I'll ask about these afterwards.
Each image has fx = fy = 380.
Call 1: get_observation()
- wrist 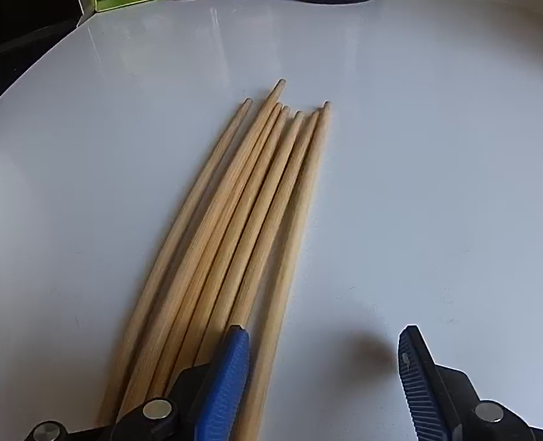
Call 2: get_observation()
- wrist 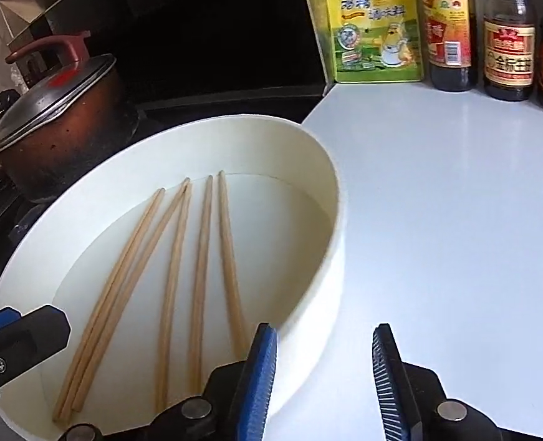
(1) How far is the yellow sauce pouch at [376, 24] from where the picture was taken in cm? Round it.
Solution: 46 centimeters
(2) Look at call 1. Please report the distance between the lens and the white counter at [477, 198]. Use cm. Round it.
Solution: 16 centimeters
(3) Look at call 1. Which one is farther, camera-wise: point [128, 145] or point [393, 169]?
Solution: point [128, 145]
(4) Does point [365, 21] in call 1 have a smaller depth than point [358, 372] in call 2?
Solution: no
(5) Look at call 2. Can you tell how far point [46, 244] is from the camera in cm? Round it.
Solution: 32 centimeters
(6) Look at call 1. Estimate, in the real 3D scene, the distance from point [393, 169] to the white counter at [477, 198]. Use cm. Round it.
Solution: 4 centimeters
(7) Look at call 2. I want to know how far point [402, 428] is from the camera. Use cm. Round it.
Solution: 7 centimeters
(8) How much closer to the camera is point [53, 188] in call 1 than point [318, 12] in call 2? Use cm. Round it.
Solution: 25 centimeters
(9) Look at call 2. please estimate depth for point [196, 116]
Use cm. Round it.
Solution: 59 centimeters
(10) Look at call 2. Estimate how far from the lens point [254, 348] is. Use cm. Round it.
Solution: 11 centimeters
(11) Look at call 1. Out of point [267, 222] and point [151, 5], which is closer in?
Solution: point [267, 222]
